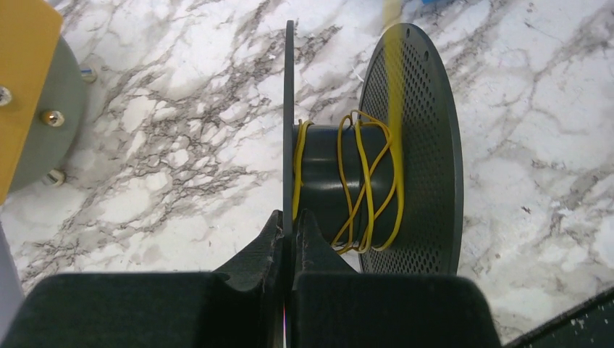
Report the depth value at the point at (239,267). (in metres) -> 0.081 metres
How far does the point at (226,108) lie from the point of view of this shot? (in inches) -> 15.5 inches
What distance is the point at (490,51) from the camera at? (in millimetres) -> 334 millimetres
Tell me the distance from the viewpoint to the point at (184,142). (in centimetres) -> 40.1 centimetres
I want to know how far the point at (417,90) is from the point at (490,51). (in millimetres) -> 249 millimetres
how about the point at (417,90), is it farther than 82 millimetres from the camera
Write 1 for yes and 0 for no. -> 1
